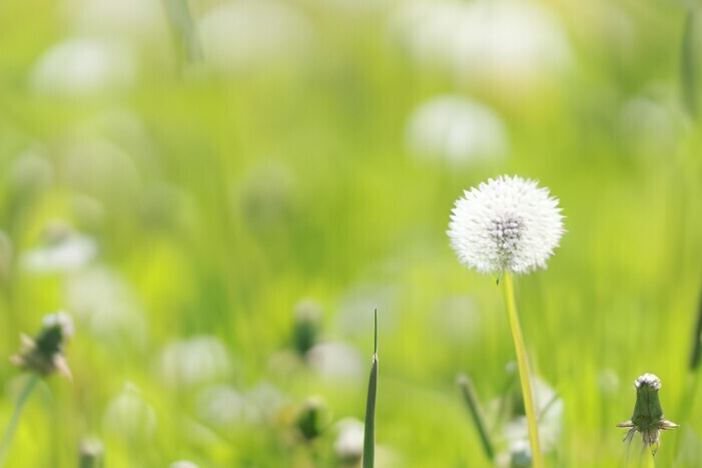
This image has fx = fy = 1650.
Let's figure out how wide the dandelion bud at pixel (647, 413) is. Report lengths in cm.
2.2 cm
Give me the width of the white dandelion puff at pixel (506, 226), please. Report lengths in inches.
1.7 in
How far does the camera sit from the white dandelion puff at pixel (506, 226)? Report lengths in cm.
61.2 cm
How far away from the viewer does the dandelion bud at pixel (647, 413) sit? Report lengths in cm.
61.5 cm
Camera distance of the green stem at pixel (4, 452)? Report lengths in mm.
698 mm
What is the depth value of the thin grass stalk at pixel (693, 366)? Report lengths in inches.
27.0 in
